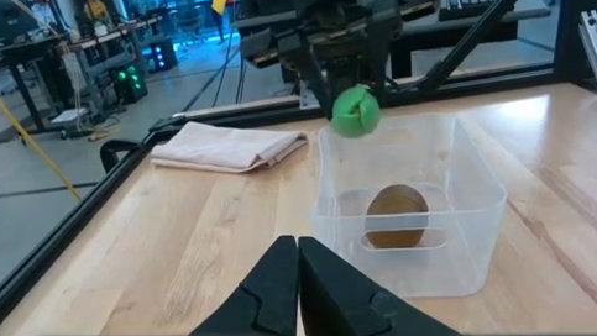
**Question:** How far from the camera would you say point (308, 111) is (inches)?
**Answer:** 29.1 in

**Question:** How far from the camera would you say point (179, 146) is (inches)?
**Answer:** 26.2 in

**Question:** How far from the camera would you say point (85, 103) is (inches)?
**Answer:** 159.4 in

**Question:** How far from the camera would you say point (488, 294) is (inches)?
**Answer:** 12.2 in

**Question:** How far from the camera would you say point (272, 147) is (inches)?
**Answer:** 23.0 in

**Question:** How far from the camera would you say point (9, 252) is (inches)?
**Answer:** 82.8 in

**Question:** Checking: how far is point (319, 289) from my camera right now (inches)?
**Answer:** 3.1 in

